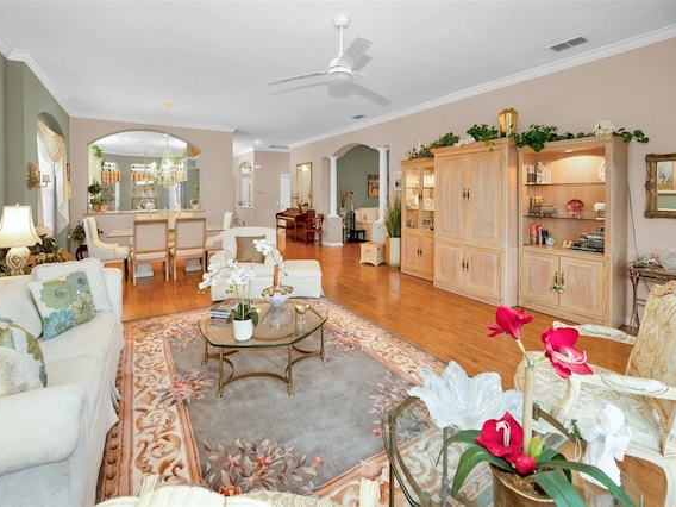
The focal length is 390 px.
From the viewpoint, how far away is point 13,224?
10.9 feet

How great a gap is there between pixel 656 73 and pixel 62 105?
8.03 m

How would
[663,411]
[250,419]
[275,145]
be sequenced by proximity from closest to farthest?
[663,411] < [250,419] < [275,145]

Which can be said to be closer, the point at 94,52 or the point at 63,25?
the point at 63,25

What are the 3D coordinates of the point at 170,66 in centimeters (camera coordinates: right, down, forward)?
(-203, -227, 460)

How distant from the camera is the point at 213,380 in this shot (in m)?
2.86

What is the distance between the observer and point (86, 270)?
2.90 meters

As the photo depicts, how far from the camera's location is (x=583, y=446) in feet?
4.07

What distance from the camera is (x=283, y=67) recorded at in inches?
183

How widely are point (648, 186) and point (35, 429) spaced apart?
505 centimetres

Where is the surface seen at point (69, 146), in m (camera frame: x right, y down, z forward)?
(-4.85, -1.92, 6.80)

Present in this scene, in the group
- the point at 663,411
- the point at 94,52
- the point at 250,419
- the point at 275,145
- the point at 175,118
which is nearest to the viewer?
the point at 663,411

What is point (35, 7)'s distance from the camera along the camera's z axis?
3.24m

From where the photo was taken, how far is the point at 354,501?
1.75 metres

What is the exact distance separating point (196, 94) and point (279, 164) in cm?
662

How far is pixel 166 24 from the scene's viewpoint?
11.6ft

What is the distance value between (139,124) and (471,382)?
8.12m

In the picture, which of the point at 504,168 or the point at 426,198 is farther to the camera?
the point at 426,198

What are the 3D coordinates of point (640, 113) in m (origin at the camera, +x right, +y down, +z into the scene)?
(3.03, -1.40, 3.98)

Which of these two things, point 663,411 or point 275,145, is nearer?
point 663,411

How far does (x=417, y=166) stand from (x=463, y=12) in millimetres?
3146

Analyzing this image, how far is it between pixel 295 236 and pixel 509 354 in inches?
329

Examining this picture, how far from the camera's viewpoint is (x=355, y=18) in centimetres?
344
